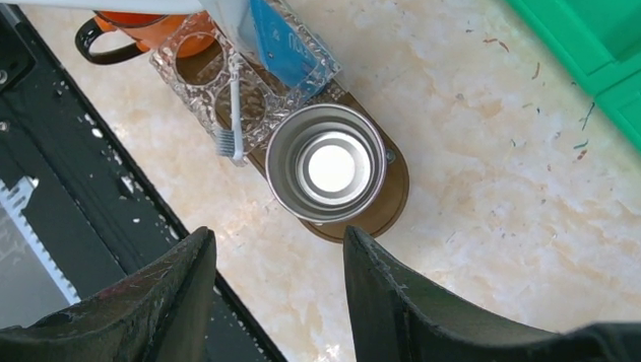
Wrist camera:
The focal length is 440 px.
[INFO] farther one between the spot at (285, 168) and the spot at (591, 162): the spot at (591, 162)
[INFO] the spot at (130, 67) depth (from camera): 0.413 m
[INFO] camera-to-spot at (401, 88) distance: 0.389 m
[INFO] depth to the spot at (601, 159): 0.374 m
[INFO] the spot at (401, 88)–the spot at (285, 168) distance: 0.143 m
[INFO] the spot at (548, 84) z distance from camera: 0.379 m
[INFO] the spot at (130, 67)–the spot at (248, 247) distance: 0.209 m
